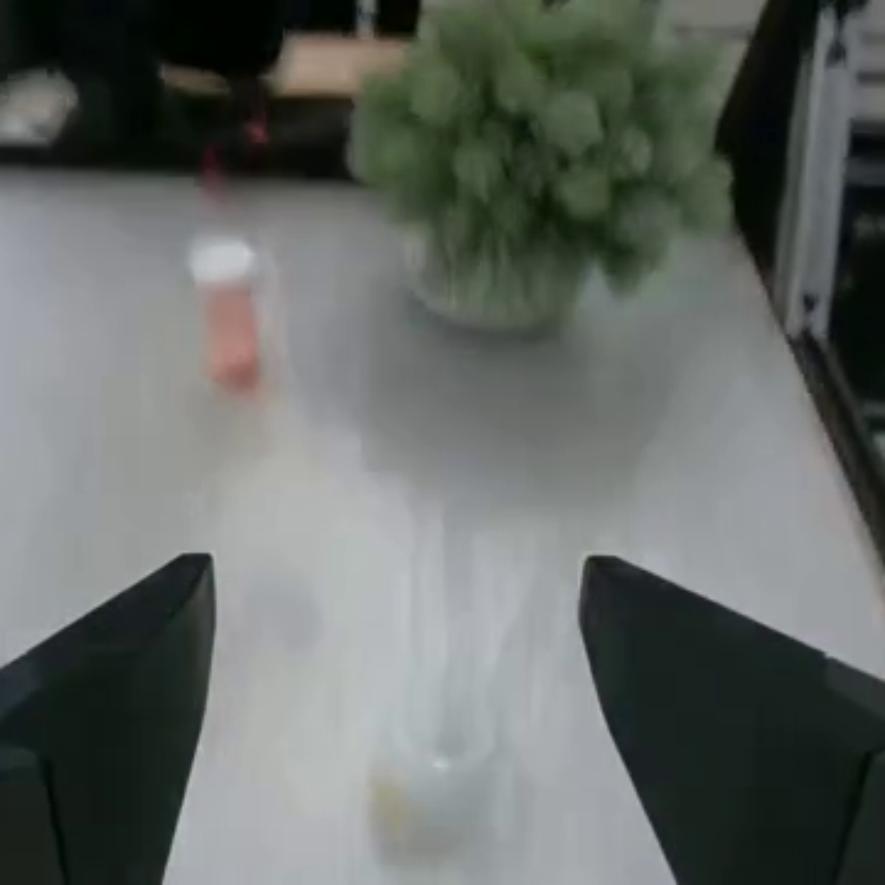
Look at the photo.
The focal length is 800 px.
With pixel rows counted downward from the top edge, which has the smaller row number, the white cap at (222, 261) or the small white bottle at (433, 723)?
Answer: The white cap.
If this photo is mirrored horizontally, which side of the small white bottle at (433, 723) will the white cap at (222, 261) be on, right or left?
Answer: Right.
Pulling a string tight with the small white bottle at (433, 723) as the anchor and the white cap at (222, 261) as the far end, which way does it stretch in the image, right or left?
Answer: Left.
